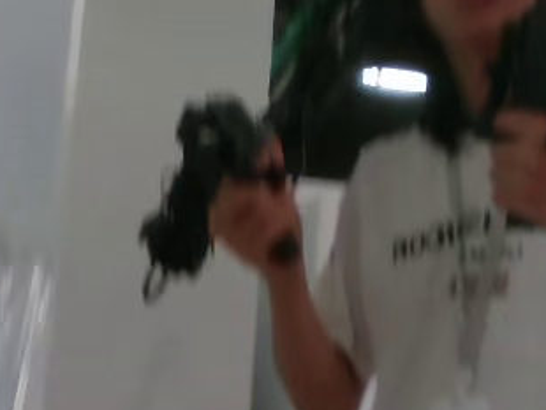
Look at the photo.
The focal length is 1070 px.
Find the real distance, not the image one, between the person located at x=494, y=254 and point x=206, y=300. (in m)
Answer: 0.82
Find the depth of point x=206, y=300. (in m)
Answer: 1.79
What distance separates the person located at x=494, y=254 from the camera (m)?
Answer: 1.04
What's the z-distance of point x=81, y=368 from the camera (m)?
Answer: 1.73
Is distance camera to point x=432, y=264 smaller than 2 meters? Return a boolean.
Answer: True
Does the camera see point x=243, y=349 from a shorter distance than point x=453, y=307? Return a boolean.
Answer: False
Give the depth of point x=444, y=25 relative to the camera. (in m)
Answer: 1.11
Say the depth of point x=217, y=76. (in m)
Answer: 1.84
